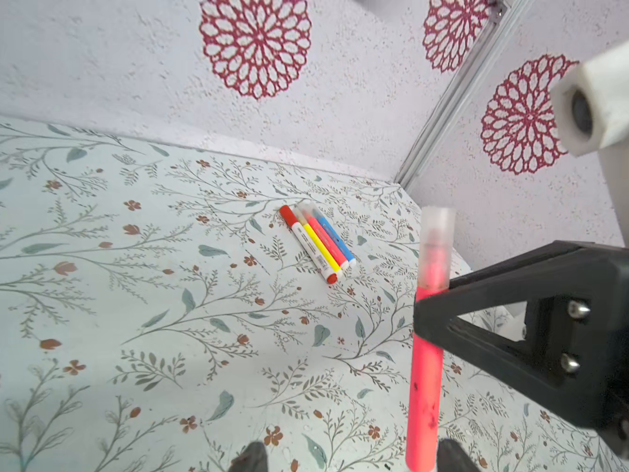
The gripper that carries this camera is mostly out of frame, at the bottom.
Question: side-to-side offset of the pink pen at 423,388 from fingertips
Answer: For the pink pen at 423,388: 3.5 cm right.

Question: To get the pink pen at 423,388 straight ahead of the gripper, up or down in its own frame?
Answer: It's down in the gripper's frame.

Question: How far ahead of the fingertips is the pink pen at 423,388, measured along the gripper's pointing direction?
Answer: Around 5.6 cm to go.

